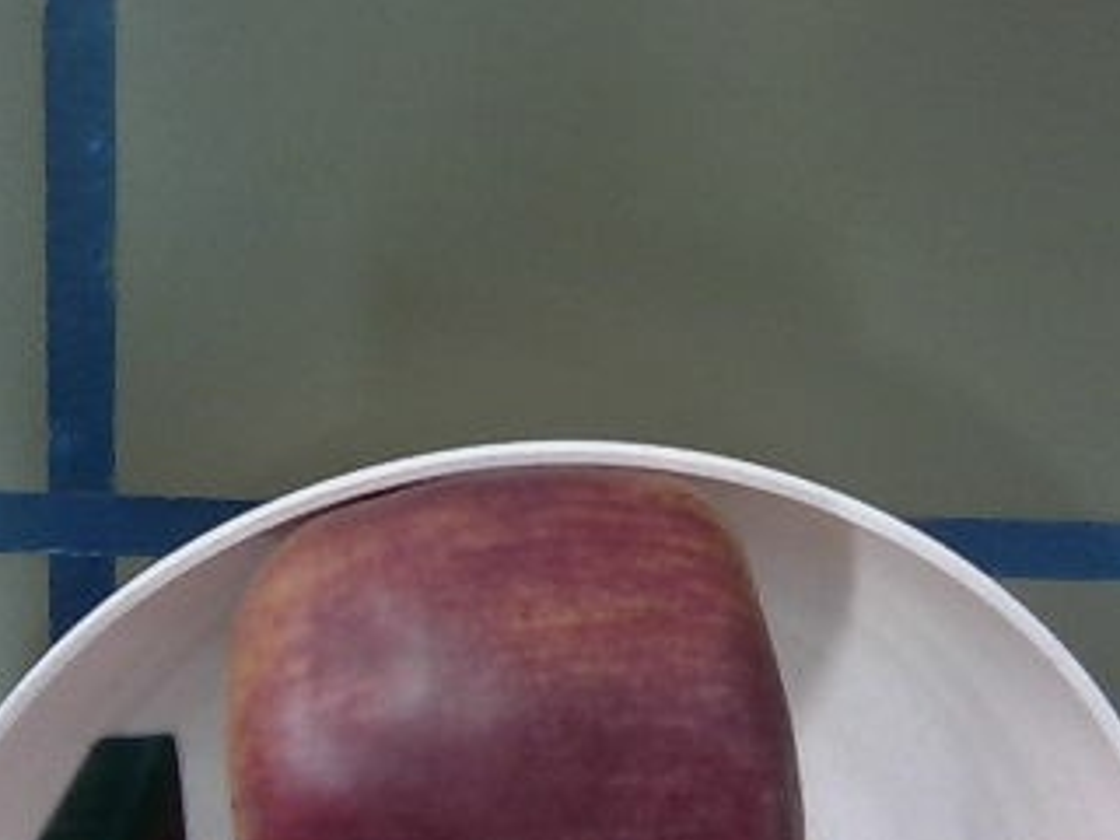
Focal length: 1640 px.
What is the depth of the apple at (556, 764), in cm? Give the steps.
Real size: about 6.5 cm
Opposite edges: (232, 800), (792, 738)
Apparent size = sqrt((792 - 232)^2 + (800 - 738)^2) = 563 px
Depth = focal length * real size / apparent size = 1640 * 6.5 / 563 = 18.9 cm
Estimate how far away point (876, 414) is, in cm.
25.2
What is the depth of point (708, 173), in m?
0.241
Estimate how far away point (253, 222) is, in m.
0.238
